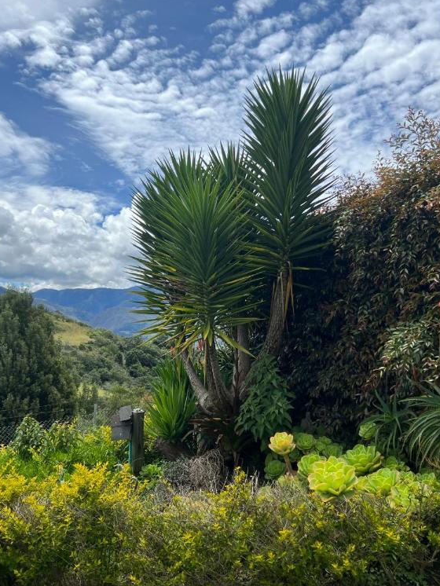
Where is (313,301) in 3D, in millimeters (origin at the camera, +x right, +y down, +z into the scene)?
(1218, 104, 5689)

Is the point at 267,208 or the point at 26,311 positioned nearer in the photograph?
the point at 267,208

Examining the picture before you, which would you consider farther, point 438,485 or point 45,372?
point 45,372

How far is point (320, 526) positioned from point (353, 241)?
3.32 meters

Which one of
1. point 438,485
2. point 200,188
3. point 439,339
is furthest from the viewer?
point 200,188

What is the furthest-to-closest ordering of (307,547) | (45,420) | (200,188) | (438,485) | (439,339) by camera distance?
(45,420) → (200,188) → (439,339) → (438,485) → (307,547)

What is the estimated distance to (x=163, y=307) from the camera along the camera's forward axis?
5.99m

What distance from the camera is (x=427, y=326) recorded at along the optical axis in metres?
4.25

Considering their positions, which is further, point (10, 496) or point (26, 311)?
point (26, 311)

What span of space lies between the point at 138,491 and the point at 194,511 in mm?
611

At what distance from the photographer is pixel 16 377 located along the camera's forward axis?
498 inches

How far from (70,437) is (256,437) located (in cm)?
292

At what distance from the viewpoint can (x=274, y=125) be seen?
18.0 ft

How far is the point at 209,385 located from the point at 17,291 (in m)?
10.7

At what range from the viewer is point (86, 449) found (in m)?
6.23

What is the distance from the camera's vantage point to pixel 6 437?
420 inches

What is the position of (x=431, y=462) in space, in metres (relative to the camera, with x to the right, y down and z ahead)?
(1.85, 1.47, 3.82)

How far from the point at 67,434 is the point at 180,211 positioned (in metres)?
3.61

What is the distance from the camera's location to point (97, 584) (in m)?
2.91

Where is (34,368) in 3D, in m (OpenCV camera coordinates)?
(-5.34, 2.16, 12.97)

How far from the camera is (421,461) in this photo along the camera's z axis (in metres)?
3.93

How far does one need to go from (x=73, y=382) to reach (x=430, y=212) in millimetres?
12248

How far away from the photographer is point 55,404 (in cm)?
1303
